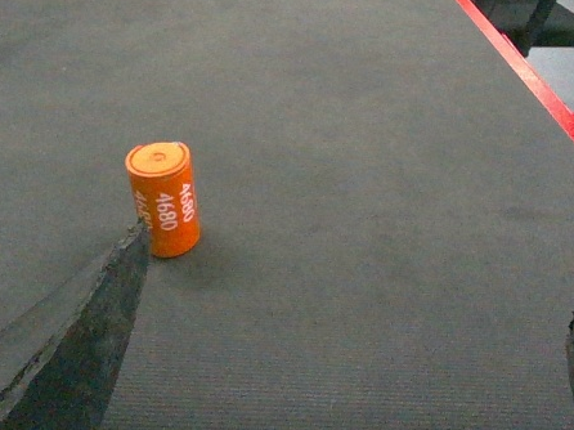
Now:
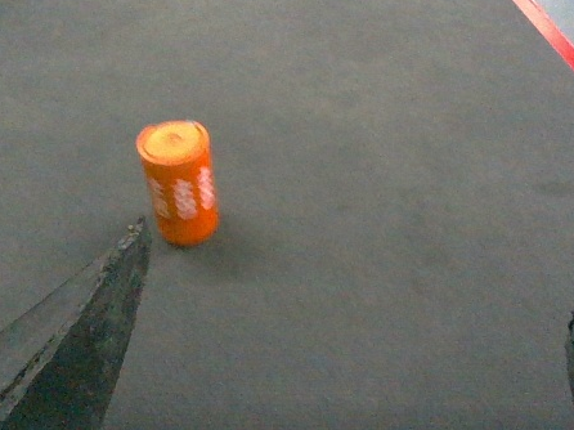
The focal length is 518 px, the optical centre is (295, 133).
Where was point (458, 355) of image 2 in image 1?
[416, 362]
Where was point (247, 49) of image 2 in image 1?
[240, 86]
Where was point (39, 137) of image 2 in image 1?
[39, 160]
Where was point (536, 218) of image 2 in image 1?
[499, 240]
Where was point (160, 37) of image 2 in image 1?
[159, 75]
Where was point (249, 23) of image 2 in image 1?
[243, 63]
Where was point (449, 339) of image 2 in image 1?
[408, 347]
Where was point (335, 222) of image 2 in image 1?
[308, 240]
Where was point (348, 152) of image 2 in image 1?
[326, 179]
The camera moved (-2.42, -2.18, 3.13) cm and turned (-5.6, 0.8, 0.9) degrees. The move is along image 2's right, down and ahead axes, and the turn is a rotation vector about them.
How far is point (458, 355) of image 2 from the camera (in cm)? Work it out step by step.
Same point in image 1: (416, 362)
Lens distortion: small
Corrected for the turn = (416, 362) rotated by (5.6, -0.8, -0.9) degrees = (407, 301)
Disparity in y = 301 - 355 = -54 px
Pixels from centre = 301 - 133 = 168 px
Depth = (focal length × move down - pixels from centre × move ahead) / disparity = (518 × (-2.18) - 168 × 3.13) / (-54) = (-1129.24 - 525.84) / (-54) = -1655.08 / (-54) = 30.6 cm
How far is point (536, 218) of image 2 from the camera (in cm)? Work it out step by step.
Same point in image 1: (499, 240)
Lens distortion: small
Corrected for the turn = (499, 240) rotated by (5.6, -0.8, -0.9) degrees = (489, 185)
Disparity in x = 489 - 536 = -47 px
Pixels from centre = 489 - 295 = 194 px
Depth = (focal length × move right - pixels from centre × move ahead) / disparity = (518 × (-2.42) - 194 × 3.13) / (-47) = (-1253.56 - 607.22) / (-47) = -1860.78 / (-47) = 39.6 cm
